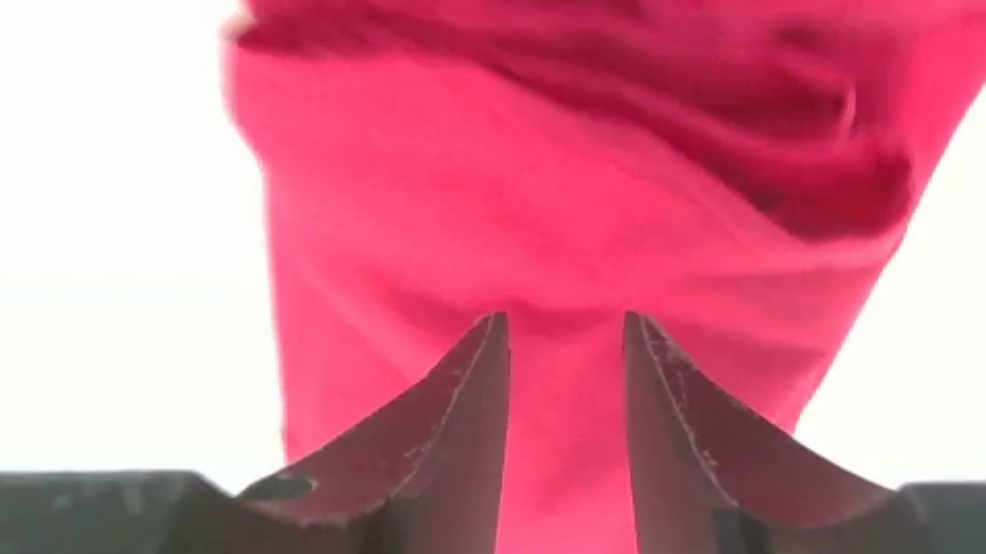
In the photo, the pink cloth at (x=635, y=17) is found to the right of the gripper.
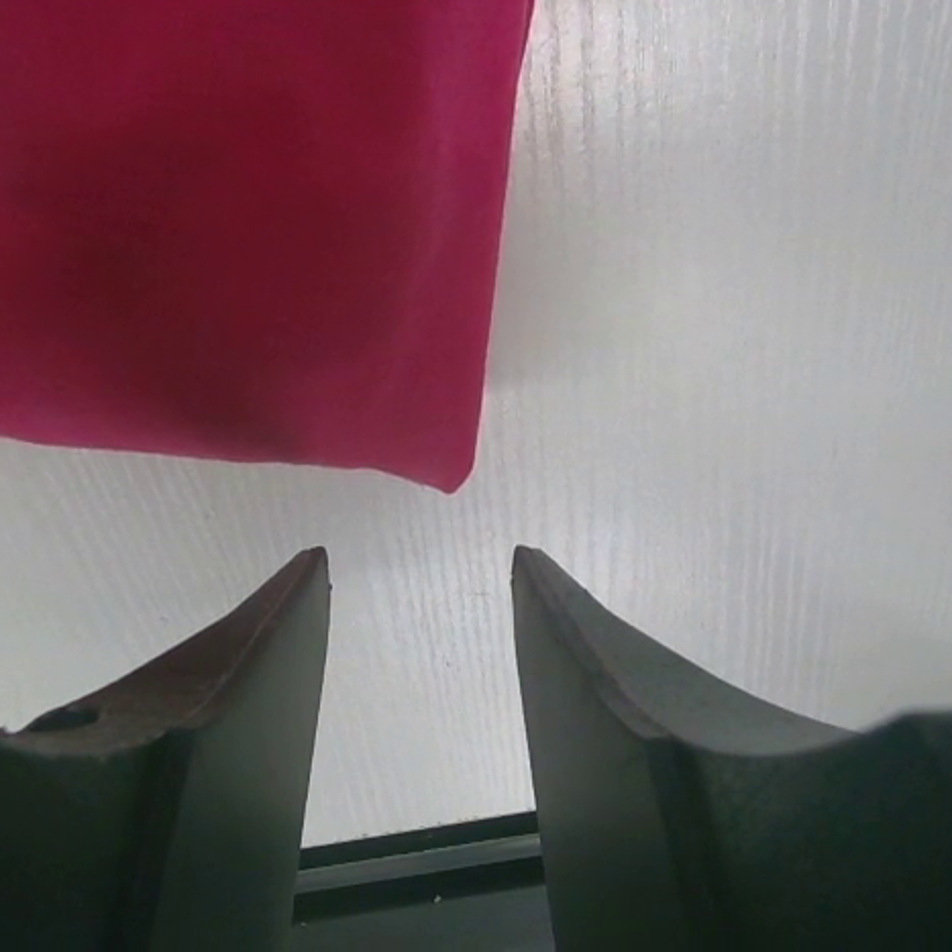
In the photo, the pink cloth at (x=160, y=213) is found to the left of the gripper.
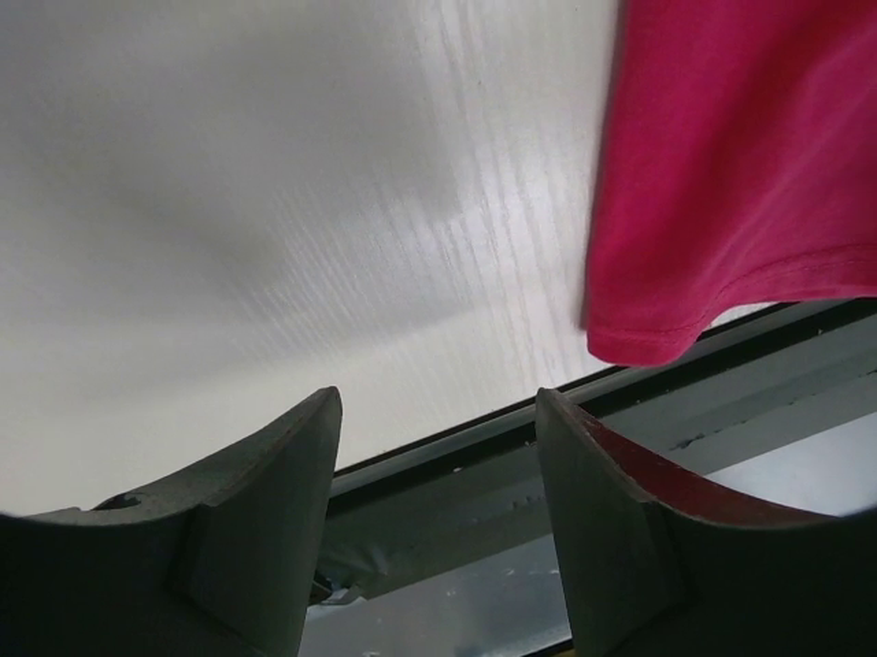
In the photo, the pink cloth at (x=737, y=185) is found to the right of the gripper.
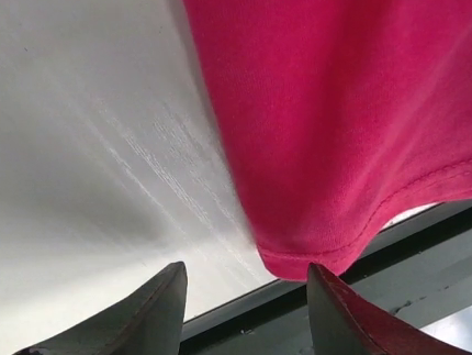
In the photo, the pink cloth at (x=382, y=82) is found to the right of the gripper.
